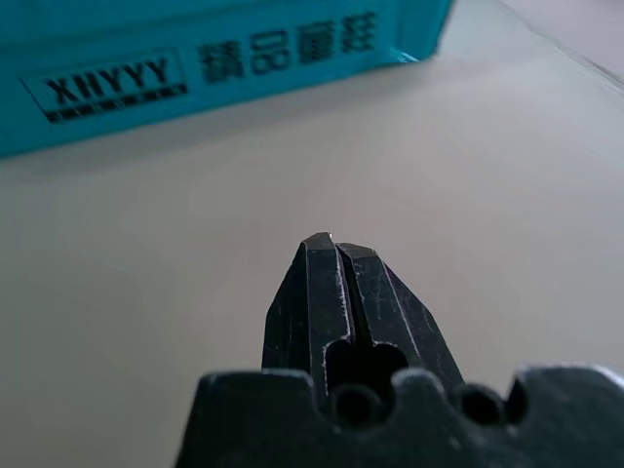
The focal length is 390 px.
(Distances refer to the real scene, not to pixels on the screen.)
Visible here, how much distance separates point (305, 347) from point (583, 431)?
0.038 meters

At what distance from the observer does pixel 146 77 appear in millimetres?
177

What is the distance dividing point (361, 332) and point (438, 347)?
1.3 cm

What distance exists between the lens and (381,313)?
0.068 meters

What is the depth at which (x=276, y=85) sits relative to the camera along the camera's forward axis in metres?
0.206

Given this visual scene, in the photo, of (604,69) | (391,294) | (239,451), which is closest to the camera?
(239,451)

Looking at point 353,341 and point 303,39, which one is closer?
point 353,341

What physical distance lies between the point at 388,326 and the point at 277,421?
0.025 meters

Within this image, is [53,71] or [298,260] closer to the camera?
[298,260]

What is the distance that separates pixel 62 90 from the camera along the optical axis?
167 millimetres

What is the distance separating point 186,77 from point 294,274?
0.147 meters

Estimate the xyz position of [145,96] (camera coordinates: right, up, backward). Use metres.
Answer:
(-0.078, 0.066, -0.184)

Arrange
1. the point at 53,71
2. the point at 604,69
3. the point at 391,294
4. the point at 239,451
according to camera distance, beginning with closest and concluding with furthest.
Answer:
the point at 239,451
the point at 391,294
the point at 53,71
the point at 604,69

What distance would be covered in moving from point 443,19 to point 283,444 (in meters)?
0.238

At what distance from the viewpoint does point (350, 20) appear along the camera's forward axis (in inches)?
7.75

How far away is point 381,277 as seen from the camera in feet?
0.247

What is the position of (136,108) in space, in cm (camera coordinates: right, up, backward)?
(-8.4, 6.1, -18.7)

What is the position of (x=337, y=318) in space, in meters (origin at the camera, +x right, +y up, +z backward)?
(0.005, -0.014, -0.065)

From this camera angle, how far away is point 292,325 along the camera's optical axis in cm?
6.7

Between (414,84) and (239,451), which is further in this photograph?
(414,84)

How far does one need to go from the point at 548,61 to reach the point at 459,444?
0.264m

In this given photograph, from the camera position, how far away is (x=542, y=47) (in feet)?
0.804

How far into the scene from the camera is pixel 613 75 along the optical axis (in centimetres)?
22.9
